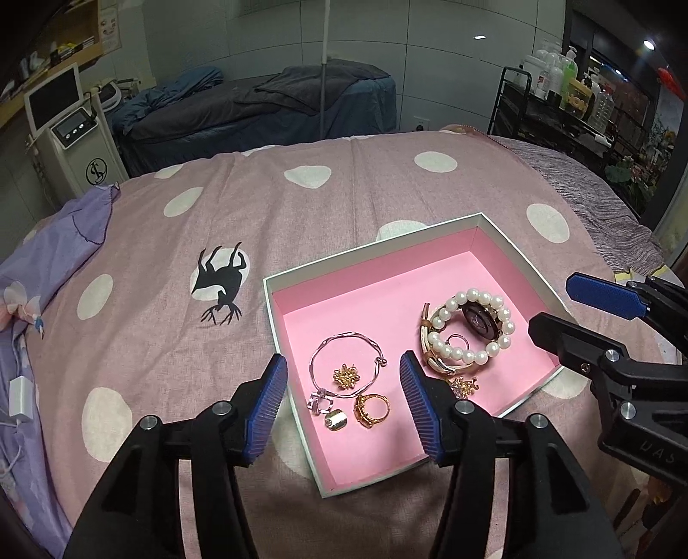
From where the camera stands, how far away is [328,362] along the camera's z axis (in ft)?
0.634

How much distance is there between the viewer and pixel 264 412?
86mm

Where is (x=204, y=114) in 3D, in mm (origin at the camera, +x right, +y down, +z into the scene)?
(-564, -709, 781)

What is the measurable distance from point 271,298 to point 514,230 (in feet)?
0.900

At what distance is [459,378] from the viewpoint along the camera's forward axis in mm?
174

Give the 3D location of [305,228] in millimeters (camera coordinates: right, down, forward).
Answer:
(-43, -67, 282)

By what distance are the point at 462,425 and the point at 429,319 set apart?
12.5 cm

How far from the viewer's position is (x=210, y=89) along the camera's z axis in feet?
3.644

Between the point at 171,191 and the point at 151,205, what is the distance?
0.044 meters

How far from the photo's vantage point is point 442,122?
1091mm

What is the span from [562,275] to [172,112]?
1.523 m

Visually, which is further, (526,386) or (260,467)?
(526,386)

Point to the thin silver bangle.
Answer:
(346, 365)

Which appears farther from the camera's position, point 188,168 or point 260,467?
point 188,168

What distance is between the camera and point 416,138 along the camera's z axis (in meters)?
0.418

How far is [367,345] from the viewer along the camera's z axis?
19.9 centimetres

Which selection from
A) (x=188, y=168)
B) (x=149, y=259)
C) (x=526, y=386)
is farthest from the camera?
(x=188, y=168)

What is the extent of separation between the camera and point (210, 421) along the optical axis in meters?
0.069
